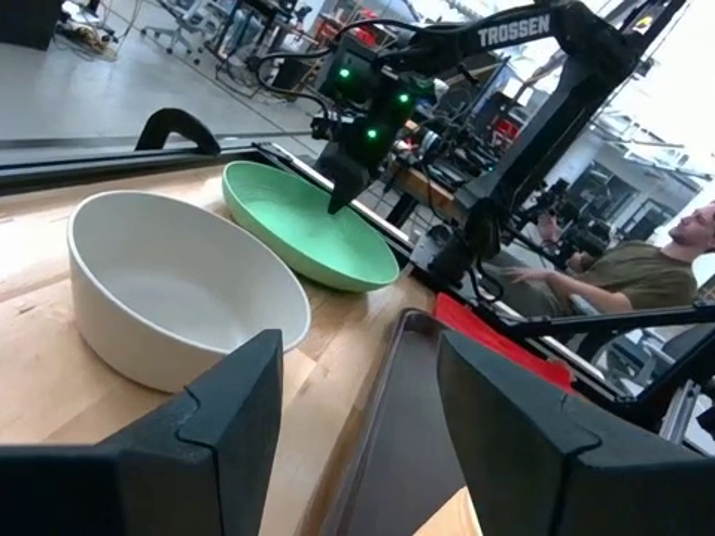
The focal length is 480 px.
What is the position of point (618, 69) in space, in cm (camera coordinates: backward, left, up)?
(-63.8, -33.2, 25.4)

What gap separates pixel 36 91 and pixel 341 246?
9.790 feet

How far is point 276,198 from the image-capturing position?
675 millimetres

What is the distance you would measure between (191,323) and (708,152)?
17.338ft

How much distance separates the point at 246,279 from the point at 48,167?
0.202m

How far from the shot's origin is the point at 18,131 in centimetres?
227.7

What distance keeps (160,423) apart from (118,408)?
24.3cm

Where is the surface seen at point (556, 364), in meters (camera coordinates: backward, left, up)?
(-0.751, -0.300, -0.146)

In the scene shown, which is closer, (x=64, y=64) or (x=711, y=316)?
(x=711, y=316)

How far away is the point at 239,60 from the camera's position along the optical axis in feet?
16.761

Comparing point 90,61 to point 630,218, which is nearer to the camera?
point 90,61

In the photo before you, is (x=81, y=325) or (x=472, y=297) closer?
(x=81, y=325)

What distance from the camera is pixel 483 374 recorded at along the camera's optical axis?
0.084 meters

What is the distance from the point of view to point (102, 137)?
108.10 inches

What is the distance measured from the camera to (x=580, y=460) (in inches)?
2.33

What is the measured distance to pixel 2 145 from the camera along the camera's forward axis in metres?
2.097

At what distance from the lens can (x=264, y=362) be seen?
8.6cm
